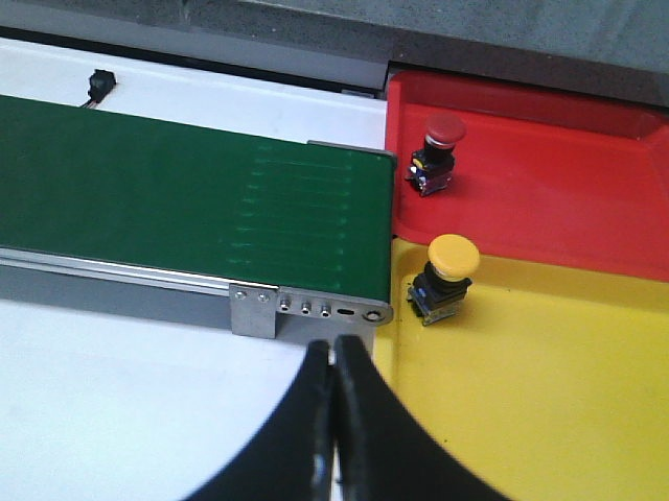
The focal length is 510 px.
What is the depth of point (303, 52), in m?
0.579
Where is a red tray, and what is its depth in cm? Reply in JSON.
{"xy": [560, 182], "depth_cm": 54.6}
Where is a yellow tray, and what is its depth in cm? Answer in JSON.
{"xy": [539, 385], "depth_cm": 39.7}
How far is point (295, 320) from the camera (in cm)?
41.4
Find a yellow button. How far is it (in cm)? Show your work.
Pixel: (454, 255)
Edge pixels: (429, 257), (479, 257)
Size in the image = 479 - 429 = 50 px
Physical size ≈ 3.6 cm
Distance from the camera = focal length × physical size / size in the image = 510 × 3.6 / 50 = 36.7 cm
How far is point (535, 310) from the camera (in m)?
0.440
